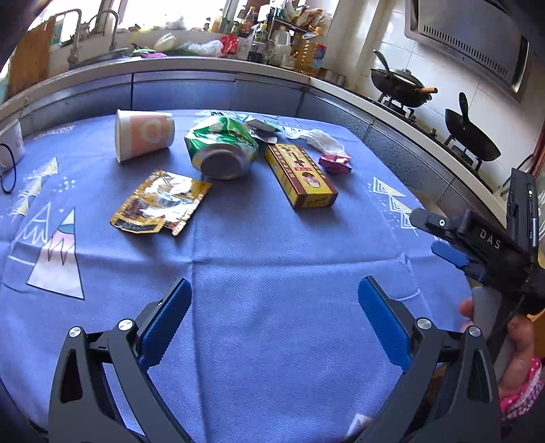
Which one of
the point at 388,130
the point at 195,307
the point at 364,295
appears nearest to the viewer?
the point at 364,295

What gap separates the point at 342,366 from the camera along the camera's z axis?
0.451 feet

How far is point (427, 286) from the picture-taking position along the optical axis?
0.223 m

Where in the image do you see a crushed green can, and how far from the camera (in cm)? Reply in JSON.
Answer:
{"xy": [221, 147], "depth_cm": 20.9}

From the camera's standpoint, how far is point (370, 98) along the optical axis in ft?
2.535

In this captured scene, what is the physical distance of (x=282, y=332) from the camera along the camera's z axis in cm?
14.9

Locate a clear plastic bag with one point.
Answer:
(318, 138)

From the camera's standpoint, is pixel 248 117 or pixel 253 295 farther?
pixel 248 117

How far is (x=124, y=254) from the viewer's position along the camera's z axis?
0.152 m

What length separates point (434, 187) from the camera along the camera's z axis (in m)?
0.564

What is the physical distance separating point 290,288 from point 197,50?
116.3 cm

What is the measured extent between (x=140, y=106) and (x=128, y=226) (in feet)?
1.929

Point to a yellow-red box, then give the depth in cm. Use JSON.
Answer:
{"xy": [300, 176], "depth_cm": 26.0}

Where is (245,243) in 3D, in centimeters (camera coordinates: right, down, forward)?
(-2.8, 1.9, 19.9)

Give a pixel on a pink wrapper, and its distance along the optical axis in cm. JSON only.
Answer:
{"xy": [336, 162], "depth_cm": 31.7}

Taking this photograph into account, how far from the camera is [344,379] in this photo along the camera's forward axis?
0.129 meters

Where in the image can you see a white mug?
[12,143]

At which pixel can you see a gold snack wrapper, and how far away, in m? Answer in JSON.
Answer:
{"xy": [160, 203], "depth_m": 0.197}

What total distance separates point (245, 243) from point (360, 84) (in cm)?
142.5

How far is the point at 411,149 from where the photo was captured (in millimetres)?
592

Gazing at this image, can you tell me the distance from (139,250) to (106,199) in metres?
0.092

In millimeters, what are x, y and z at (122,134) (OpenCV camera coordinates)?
(-190, -112, 193)

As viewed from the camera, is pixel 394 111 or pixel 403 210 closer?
pixel 403 210
